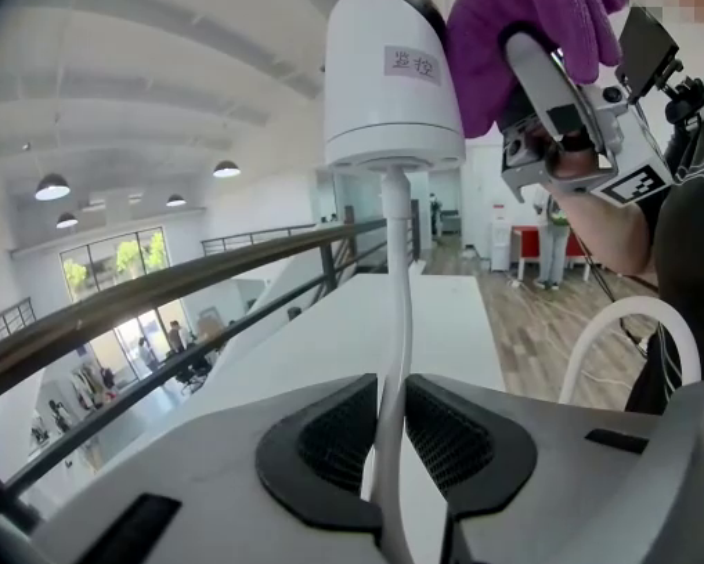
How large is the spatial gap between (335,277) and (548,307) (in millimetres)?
2525

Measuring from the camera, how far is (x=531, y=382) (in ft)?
3.491

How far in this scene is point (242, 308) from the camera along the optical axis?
19.583ft

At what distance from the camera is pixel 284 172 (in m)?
5.055

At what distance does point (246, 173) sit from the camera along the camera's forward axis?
17.767 feet

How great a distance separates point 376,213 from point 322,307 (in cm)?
598.6

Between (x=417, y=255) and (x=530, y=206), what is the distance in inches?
96.04

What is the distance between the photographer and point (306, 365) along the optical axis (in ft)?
1.635

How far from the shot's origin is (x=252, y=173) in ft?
17.591

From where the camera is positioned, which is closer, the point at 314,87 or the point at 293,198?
the point at 314,87

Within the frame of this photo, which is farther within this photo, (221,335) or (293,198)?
(293,198)

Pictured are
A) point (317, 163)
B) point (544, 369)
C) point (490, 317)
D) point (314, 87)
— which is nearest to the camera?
point (544, 369)

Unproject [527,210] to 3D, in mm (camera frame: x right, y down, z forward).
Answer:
(3179, -1311, 2873)

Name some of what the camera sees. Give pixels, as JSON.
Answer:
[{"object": "tall glazed windows", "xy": [105, 270]}, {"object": "round ceiling lamps", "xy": [53, 185]}]

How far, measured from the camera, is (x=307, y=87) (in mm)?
3420

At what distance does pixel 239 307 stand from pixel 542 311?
22.632ft

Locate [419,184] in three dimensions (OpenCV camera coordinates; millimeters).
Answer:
(1861, -2785, 5333)

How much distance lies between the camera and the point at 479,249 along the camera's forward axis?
4.474 meters
